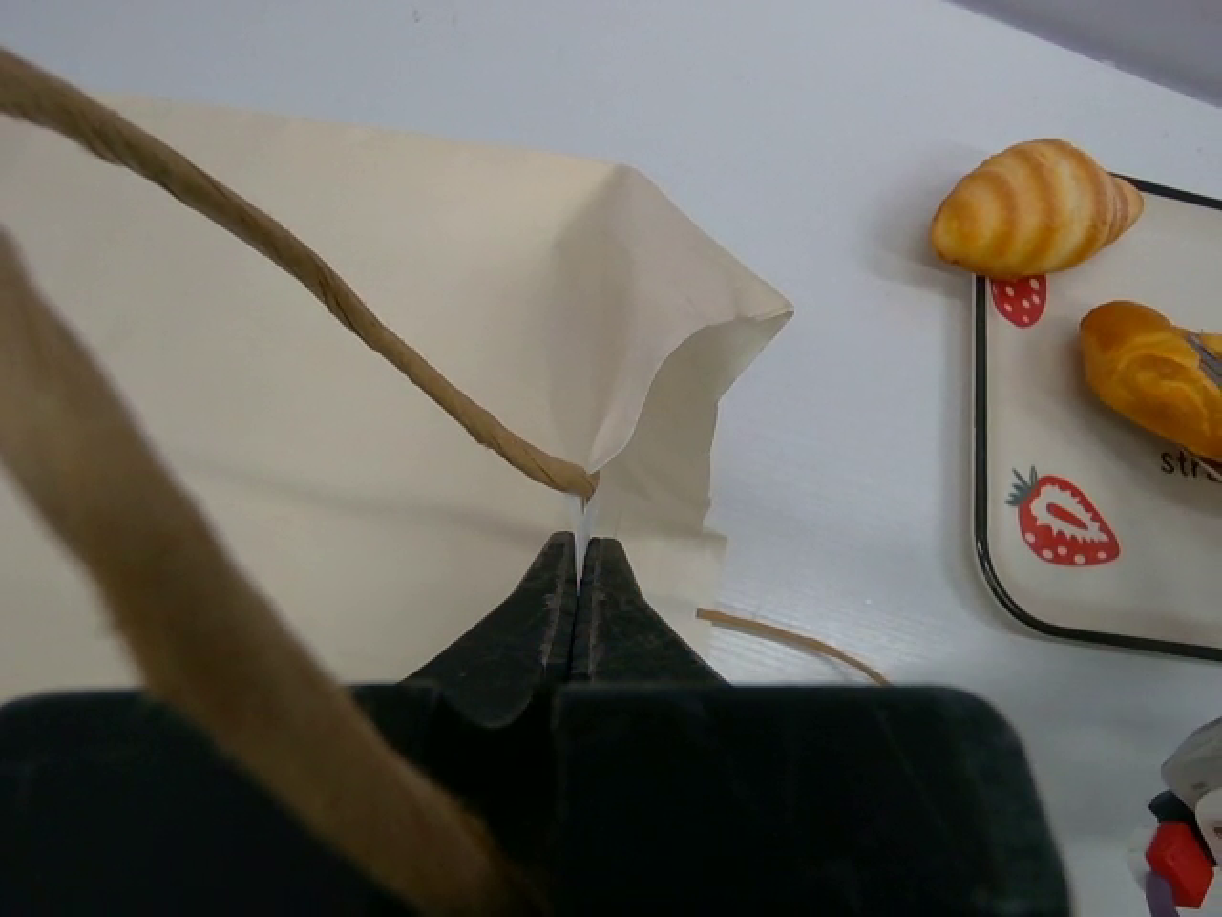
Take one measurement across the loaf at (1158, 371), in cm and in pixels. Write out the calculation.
True size ≈ 5.0 cm
Endpoints: (1138, 424), (1177, 325)
Size in the image = sqrt((1177 - 1138)^2 + (424 - 325)^2) = 106 px
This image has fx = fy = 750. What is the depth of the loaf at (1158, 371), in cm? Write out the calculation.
Depth = focal length * true size / size in the image = 750 * 5.0 / 106 = 35.4 cm
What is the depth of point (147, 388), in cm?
31.5
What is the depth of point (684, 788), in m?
0.032
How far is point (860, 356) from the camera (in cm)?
38.0
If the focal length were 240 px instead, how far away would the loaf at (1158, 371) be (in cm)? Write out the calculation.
Depth = focal length * true size / size in the image = 240 * 5.0 / 106 = 11.3 cm
